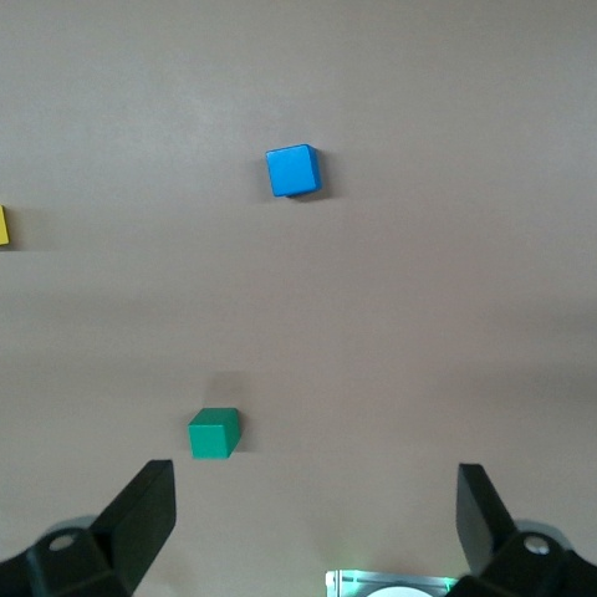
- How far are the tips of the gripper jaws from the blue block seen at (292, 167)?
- 418mm
